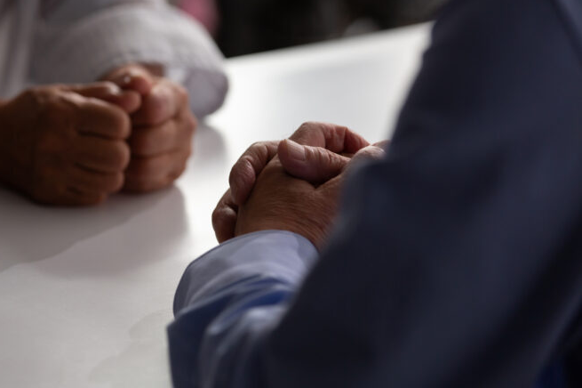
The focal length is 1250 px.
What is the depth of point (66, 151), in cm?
107.6
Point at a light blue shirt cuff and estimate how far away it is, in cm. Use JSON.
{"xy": [246, 264], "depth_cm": 77.2}
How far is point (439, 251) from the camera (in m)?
0.633
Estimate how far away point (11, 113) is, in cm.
111.1
